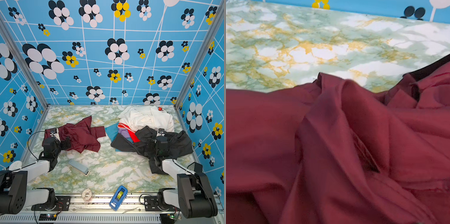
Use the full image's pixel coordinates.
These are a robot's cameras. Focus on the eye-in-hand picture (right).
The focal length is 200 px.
Operator: I'm trying to figure out if the point at (413, 30) or the point at (300, 42) is closer to the camera. Which?
Robot: point at (300, 42)
Operator: what depth is the point at (352, 61) at
I need it in millimeters.
Robot: 315
Operator: Now determine: the point at (319, 12) or the point at (321, 58), which is farther from the camera?
Robot: point at (319, 12)
